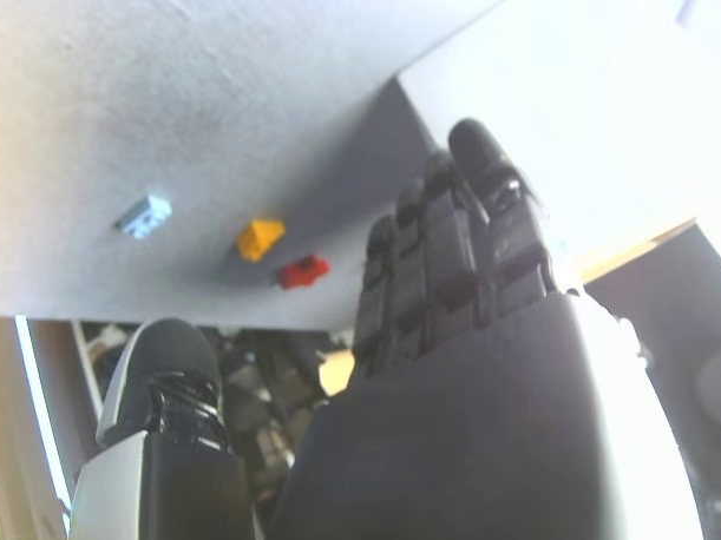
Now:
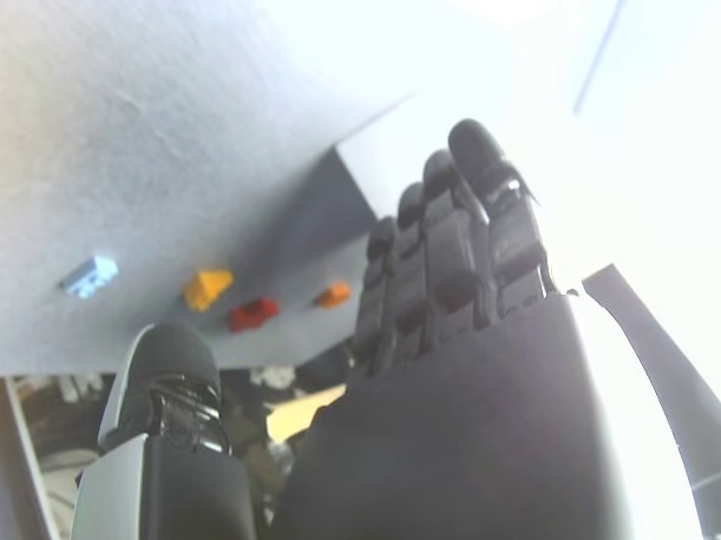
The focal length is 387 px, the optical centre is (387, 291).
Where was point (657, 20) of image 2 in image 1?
out of view
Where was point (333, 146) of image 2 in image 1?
[394, 75]
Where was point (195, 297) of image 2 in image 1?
[248, 247]
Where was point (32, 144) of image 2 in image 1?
[80, 57]
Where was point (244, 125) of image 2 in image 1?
[300, 43]
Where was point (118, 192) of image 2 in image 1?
[170, 121]
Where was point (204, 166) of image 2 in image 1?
[257, 94]
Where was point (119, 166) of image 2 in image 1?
[170, 89]
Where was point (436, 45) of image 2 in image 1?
out of view
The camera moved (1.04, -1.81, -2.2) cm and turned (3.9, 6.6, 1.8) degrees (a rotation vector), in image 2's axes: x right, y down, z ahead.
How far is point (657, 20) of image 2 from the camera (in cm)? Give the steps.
Match in image 1: out of view, so can't triangulate
Depth ≈ 31.1 cm
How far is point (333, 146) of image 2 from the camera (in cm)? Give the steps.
Match in image 1: (394, 75)
Lens distortion: small
With the camera's turn undone = (394, 75) rotated by (-3.9, -6.6, -1.8) degrees = (344, 108)
Disparity in y = 108 - 146 = -38 px
Pixels from centre = 108 - 291 = -183 px
Depth = (focal length × move down - pixels from centre × move ahead) / disparity = (387 × (-1.81) - (-183) × (-2.2)) / (-38) = (-700.47 - 402.6) / (-38) = -1103.07 / (-38) = 29.0 cm
